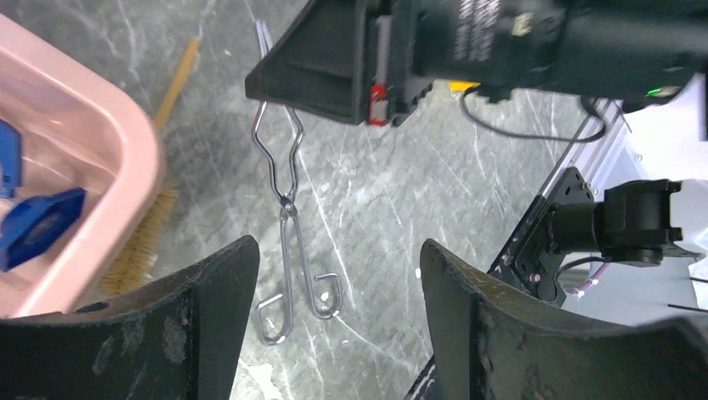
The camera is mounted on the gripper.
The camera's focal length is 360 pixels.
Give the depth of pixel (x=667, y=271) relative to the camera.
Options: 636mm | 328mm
636mm

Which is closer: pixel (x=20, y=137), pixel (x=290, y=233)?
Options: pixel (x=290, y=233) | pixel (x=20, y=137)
pixel (x=20, y=137)

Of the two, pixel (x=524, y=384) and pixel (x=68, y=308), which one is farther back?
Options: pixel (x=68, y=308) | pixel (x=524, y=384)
pixel (x=68, y=308)

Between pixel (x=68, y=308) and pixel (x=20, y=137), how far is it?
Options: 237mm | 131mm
131mm

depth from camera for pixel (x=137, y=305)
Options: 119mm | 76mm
76mm

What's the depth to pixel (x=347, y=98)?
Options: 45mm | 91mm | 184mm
184mm

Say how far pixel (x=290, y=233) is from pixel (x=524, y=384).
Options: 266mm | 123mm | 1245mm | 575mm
266mm

